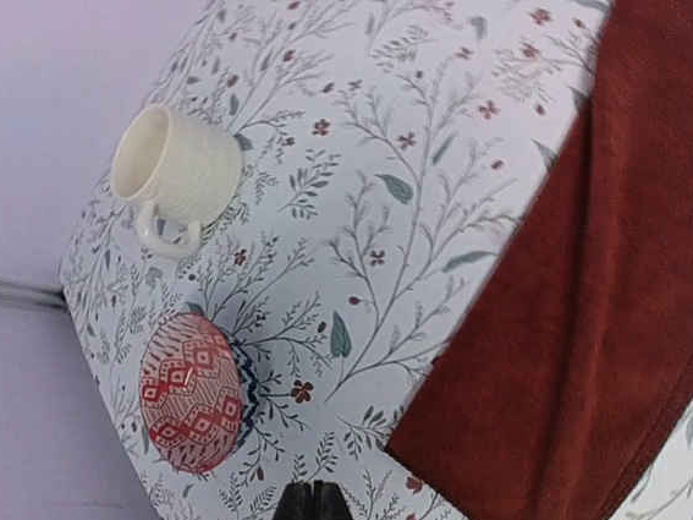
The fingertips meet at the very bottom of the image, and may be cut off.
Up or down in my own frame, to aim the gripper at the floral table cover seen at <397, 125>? Up
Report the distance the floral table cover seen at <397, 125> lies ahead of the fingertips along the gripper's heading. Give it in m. 0.245 m
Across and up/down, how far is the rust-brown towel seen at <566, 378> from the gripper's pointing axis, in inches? Right 5.5 in; down 1.6 in
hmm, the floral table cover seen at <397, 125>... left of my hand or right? Right
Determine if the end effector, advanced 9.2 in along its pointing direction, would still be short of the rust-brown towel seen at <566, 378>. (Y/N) N
